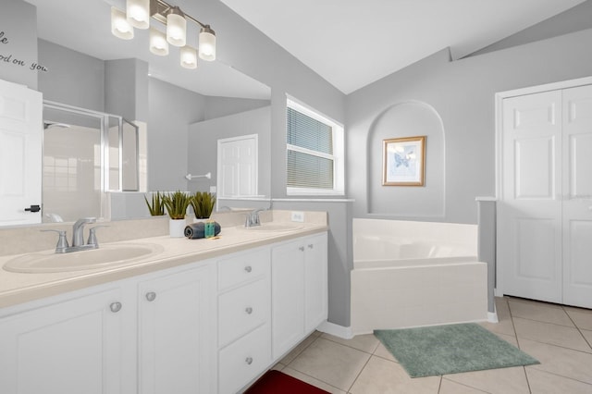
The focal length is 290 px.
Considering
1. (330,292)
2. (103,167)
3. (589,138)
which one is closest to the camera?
(103,167)

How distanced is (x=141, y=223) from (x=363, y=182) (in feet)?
9.71

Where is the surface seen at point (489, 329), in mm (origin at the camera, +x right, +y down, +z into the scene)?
(1494, 1024, 2252)

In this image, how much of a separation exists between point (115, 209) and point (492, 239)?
2.67 meters

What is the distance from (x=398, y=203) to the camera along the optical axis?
3.76m

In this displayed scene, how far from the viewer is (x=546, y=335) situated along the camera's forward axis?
219 centimetres

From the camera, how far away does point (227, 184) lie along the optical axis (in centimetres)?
213

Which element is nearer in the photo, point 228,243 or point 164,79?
point 228,243

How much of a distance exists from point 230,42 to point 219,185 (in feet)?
3.69

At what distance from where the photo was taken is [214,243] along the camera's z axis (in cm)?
139

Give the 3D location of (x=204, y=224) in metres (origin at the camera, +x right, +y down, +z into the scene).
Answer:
(-0.50, 0.15, 1.60)

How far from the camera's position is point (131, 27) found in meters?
1.51

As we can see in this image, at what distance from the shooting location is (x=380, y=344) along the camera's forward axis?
204 cm

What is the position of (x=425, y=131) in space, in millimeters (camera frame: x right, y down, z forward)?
(1597, -801, 3588)

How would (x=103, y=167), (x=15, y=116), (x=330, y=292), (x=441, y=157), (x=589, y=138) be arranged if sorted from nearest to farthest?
(x=15, y=116) < (x=103, y=167) < (x=330, y=292) < (x=589, y=138) < (x=441, y=157)

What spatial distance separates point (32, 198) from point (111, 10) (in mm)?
988

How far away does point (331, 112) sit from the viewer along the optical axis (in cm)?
375

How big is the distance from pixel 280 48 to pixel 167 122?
5.20 ft

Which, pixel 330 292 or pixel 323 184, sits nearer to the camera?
pixel 330 292

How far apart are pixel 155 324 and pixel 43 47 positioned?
3.93ft

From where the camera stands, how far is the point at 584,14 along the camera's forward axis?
9.84 feet

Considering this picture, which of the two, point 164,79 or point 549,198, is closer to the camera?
point 164,79

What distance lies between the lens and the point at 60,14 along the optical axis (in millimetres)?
1246
